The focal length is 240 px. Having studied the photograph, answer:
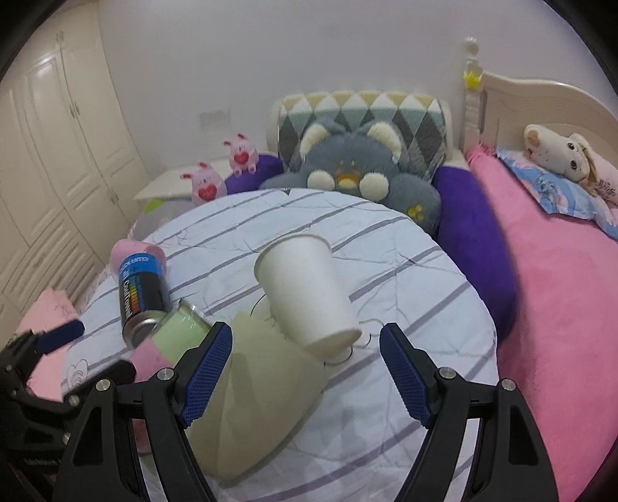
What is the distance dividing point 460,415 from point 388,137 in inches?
31.77

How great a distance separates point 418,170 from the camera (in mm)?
722

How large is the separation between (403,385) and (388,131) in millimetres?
797

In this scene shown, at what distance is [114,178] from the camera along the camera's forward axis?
51.74 inches

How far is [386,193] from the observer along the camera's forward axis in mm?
690

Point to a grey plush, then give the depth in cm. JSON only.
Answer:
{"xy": [359, 173], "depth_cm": 71.1}

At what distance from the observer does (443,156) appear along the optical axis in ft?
2.248

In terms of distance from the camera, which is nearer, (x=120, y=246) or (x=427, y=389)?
(x=427, y=389)

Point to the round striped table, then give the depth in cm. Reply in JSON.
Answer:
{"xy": [406, 270], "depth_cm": 23.4}

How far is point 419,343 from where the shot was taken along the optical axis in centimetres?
17.8

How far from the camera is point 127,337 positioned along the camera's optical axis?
0.175 meters

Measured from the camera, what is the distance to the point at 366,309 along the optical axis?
0.695 ft

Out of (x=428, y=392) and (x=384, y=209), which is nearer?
(x=428, y=392)

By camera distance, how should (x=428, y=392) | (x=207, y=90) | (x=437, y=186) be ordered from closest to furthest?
(x=428, y=392) < (x=437, y=186) < (x=207, y=90)

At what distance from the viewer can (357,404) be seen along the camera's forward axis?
155 mm

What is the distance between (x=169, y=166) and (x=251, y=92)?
93.9cm

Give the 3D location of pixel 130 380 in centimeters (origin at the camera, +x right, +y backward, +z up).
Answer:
(-10.3, -10.1, -6.9)

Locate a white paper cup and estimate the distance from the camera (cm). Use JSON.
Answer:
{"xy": [307, 291], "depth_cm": 16.9}

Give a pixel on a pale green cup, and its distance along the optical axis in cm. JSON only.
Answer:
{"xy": [183, 336], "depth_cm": 15.6}

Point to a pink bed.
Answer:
[560, 289]

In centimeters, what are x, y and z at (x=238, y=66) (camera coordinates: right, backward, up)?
(-32.3, -83.4, 96.7)

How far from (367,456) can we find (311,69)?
3.874ft
